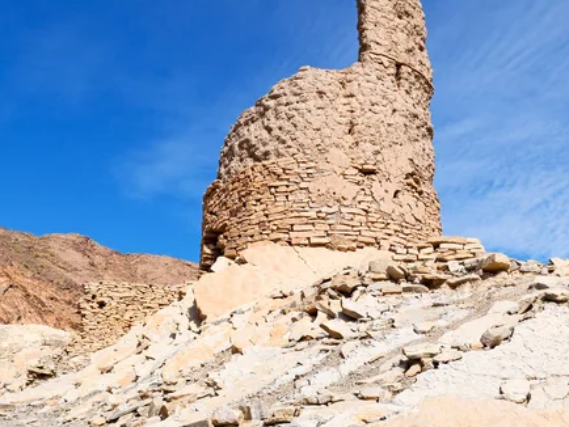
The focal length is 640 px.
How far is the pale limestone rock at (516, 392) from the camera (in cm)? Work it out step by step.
Edge pixels: (499, 391), (530, 391)
Physical size ≈ 19.7 cm
Size in pixels = 530 - 499 = 31 px
Depth = focal length * physical size / size in pixels = 640 * 19.7 / 31 = 406.7 cm
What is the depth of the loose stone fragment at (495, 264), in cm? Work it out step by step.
Edge pixels: (481, 263), (511, 263)
Physical size ≈ 32.7 cm
Size in pixels = 511 - 481 = 30 px
Depth = focal length * physical size / size in pixels = 640 * 32.7 / 30 = 697.6 cm
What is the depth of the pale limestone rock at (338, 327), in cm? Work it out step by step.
Edge pixels: (327, 319), (347, 339)
Physical size ≈ 25.6 cm
Size in pixels = sqrt((347 - 327)^2 + (339 - 319)^2) = 28 px
Depth = focal length * physical size / size in pixels = 640 * 25.6 / 28 = 585.1 cm
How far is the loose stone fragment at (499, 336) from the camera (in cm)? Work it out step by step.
Edge pixels: (481, 343), (513, 326)
Physical size ≈ 27.8 cm
Size in pixels = sqrt((513 - 481)^2 + (343 - 326)^2) = 36 px
Depth = focal length * physical size / size in pixels = 640 * 27.8 / 36 = 494.2 cm
